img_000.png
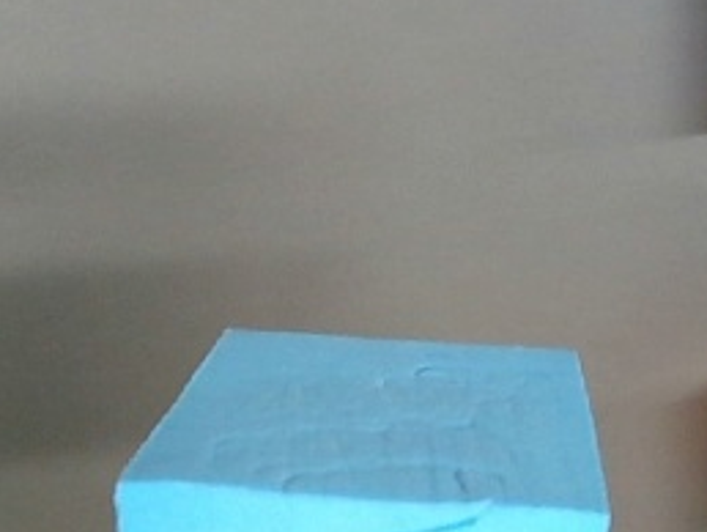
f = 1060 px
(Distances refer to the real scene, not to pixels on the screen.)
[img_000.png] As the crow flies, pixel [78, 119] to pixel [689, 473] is twenty-eight centimetres.
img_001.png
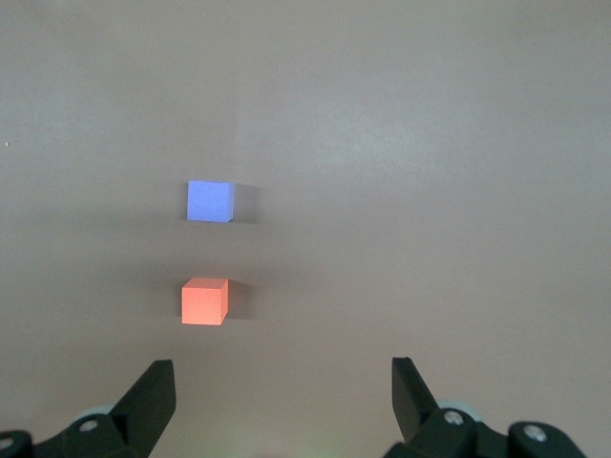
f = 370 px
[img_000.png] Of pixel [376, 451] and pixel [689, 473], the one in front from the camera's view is pixel [376, 451].
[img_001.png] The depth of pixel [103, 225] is sixty-two centimetres.
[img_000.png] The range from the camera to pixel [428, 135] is thirty-nine centimetres.
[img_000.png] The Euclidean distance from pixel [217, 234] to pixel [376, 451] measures twenty-six centimetres.
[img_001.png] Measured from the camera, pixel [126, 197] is sixty-one centimetres away.
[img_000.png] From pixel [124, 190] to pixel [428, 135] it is eleven centimetres.
